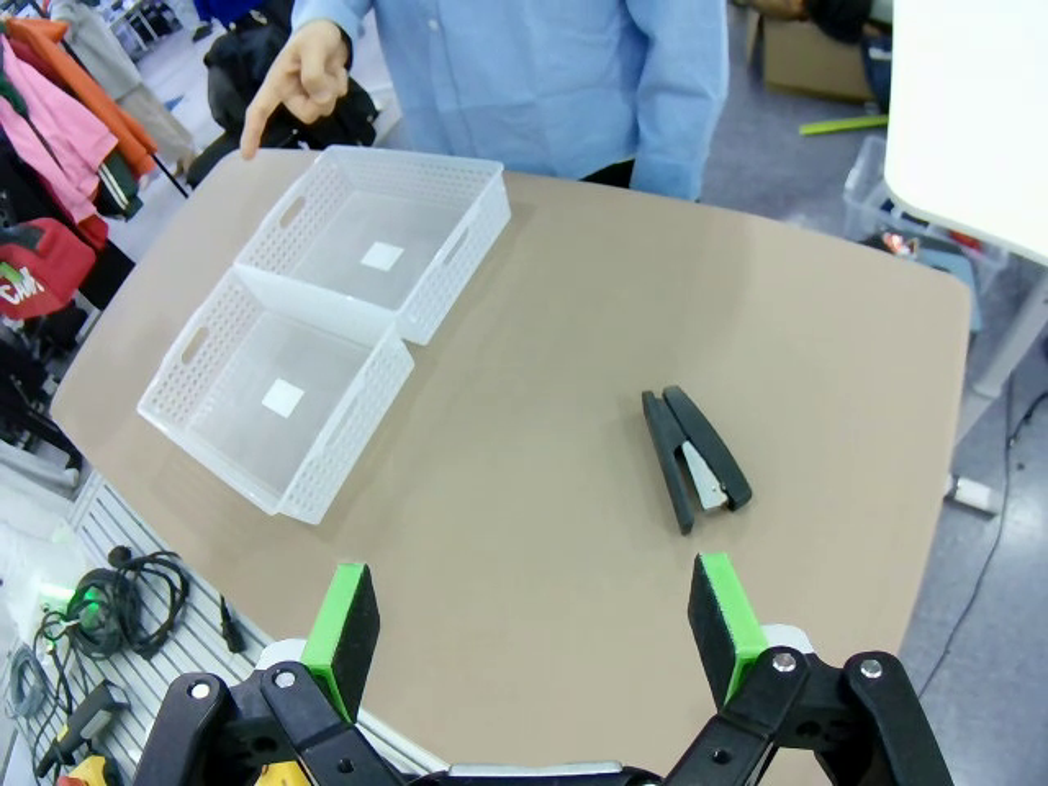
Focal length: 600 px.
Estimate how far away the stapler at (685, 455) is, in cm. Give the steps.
Physical span ≈ 5.4 cm
Edges: (660, 464), (723, 442)
Apparent span = √((723 − 660)² + (464 − 442)²) = 67 px
Distance from the camera = focal length × physical span / apparent span = 600 × 5.4 / 67 = 48.4 cm
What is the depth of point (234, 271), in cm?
66.3
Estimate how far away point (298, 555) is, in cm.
54.1
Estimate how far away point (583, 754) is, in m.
0.395
